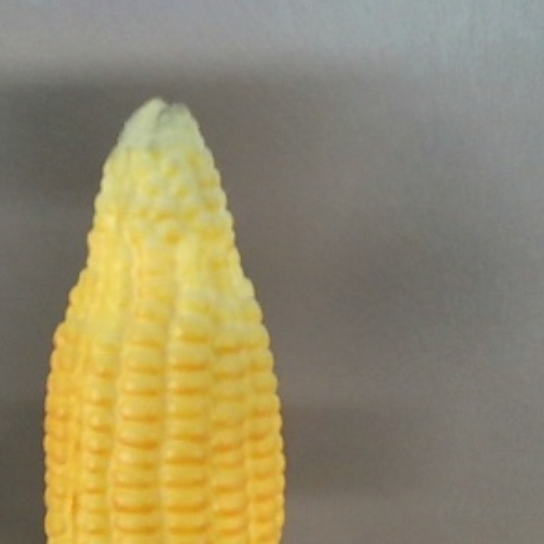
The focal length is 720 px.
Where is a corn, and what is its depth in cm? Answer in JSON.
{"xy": [161, 411], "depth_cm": 11.6}
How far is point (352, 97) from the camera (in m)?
0.17
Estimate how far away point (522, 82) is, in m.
0.17
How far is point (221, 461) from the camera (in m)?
0.12
